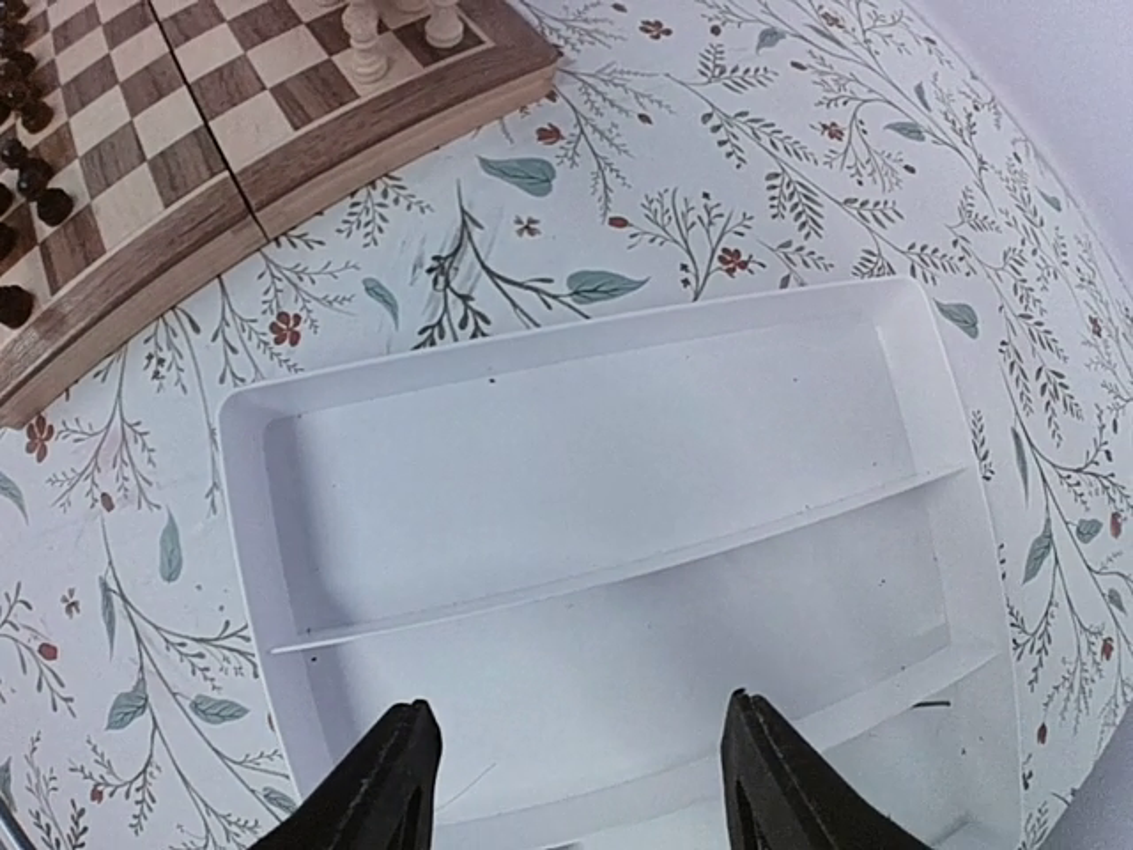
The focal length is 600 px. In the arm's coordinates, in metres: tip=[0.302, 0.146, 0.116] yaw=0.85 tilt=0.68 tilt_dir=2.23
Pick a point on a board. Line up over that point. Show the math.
Board: at (215, 123)
Going straight down, the gripper lands at: (528, 643)
Offset right in the image ≈ -0.131 m
Offset up in the image ≈ 0.195 m
Image right, in the arm's axes = (cos(yaw), sin(yaw)) = (cos(0.85), sin(0.85)) = (0.660, 0.751)
Image up, in the arm's axes = (-sin(yaw), cos(yaw)) = (-0.751, 0.660)
Move = offset right × image right + offset up × image up = -0.131 × (0.660, 0.751) + 0.195 × (-0.751, 0.660) = (-0.233, 0.030) m
Goal = tip + move = (0.302, 0.146) + (-0.233, 0.030) = (0.069, 0.176) m
Length of the move = √((-0.233)² + 0.030²) = 0.235 m
Lined up to begin with (within 0.02 m)? 0.235 ≥ 0.02, so no
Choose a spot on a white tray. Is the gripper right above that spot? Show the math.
White tray: at (576, 532)
Going straight down, the gripper lands at: (528, 643)
Offset right in the image ≈ 0.017 m
Offset up in the image ≈ 0.039 m
Image right, in the arm's axes = (cos(yaw), sin(yaw)) = (cos(0.85), sin(0.85)) = (0.660, 0.751)
Image up, in the arm's axes = (-sin(yaw), cos(yaw)) = (-0.751, 0.660)
Move = offset right × image right + offset up × image up = 0.017 × (0.660, 0.751) + 0.039 × (-0.751, 0.660) = (-0.018, 0.039) m
Goal = tip + move = (0.302, 0.146) + (-0.018, 0.039) = (0.284, 0.185) m
Length of the move = √((-0.018)² + 0.039²) = 0.043 m
Lined up (within 0.02 m)? 0.043 ≥ 0.02, so no
